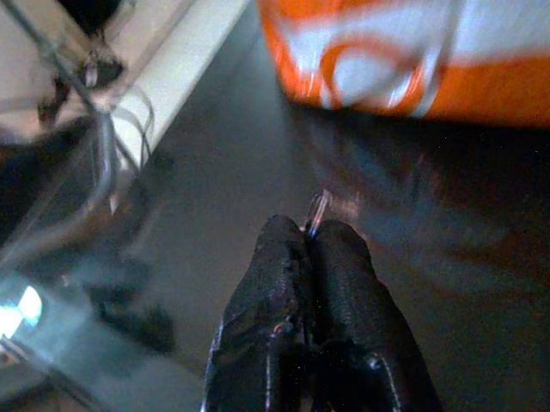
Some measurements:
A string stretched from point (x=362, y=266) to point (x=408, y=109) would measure 16.2 cm.
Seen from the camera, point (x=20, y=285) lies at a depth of 23.2 cm.
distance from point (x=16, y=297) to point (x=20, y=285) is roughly 0.8 cm
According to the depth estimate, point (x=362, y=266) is 7.2 cm from the camera.
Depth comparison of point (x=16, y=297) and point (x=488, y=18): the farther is point (x=16, y=297).
